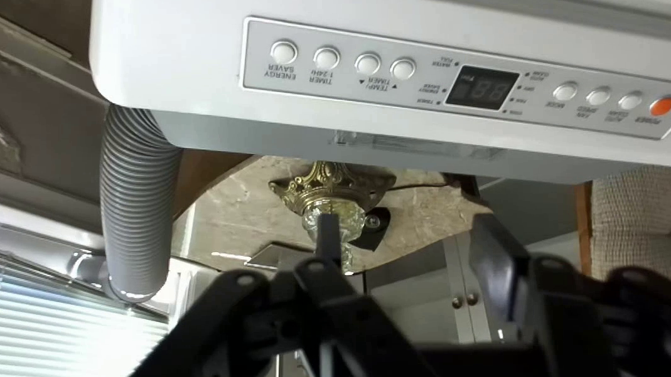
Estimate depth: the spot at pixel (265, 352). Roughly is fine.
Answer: 12 cm.
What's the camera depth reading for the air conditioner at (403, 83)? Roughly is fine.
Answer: 29 cm.
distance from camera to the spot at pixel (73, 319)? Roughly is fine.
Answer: 110 cm.
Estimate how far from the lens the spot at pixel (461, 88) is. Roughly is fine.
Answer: 30 cm.
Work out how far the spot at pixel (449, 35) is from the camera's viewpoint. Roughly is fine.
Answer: 27 cm.
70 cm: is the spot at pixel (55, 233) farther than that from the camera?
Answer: Yes.
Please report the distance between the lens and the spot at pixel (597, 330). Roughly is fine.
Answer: 9 cm.
